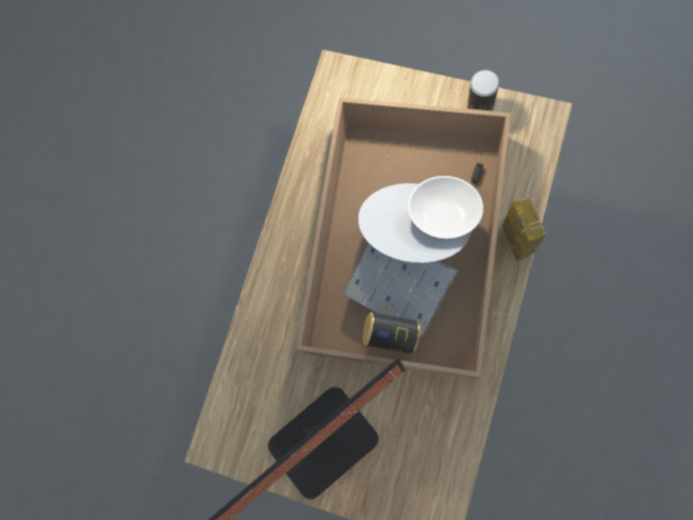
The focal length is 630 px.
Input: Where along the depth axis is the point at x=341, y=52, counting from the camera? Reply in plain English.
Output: Its depth is about 246 cm.
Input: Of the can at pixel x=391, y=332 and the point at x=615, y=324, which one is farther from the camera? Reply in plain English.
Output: The point at x=615, y=324 is the more distant one.
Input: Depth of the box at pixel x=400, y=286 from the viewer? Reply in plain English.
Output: It's about 140 cm away.
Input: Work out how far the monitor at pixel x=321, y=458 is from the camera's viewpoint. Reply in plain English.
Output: Roughly 142 cm from the viewpoint.
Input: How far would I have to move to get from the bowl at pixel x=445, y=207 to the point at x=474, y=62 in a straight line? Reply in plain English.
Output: Around 116 cm.
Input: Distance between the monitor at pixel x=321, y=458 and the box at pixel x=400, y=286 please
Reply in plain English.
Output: I'd say 43 cm.
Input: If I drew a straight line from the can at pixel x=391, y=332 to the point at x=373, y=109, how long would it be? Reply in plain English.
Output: roughly 54 cm
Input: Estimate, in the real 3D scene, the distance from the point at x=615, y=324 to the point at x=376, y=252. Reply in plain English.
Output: About 112 cm, straight-line.
